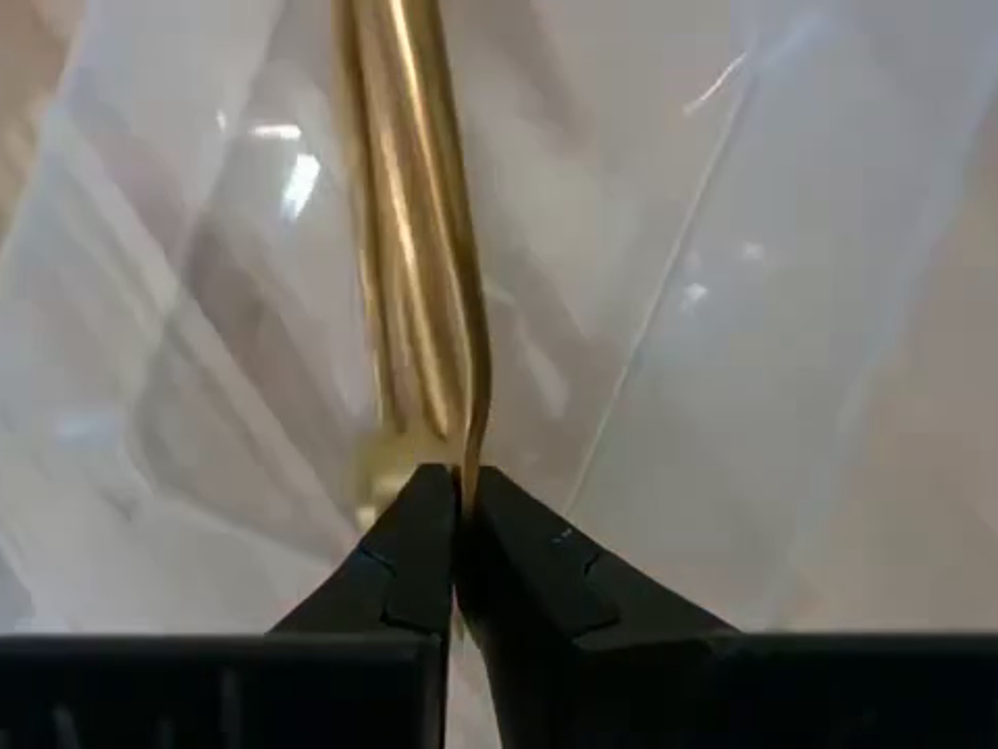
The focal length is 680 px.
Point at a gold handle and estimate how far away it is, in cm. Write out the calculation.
Position in the image: (408, 248)
Edge pixels: (360, 263), (476, 258)
Size in the image = √((476 − 360)² + (263 − 258)²) = 116 px
True size ≈ 2.7 cm
Distance = focal length × true size ÷ size in the image = 680 × 2.7 ÷ 116 = 15.8 cm
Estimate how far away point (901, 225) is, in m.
0.168
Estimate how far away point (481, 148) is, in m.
0.176
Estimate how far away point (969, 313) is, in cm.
16.7
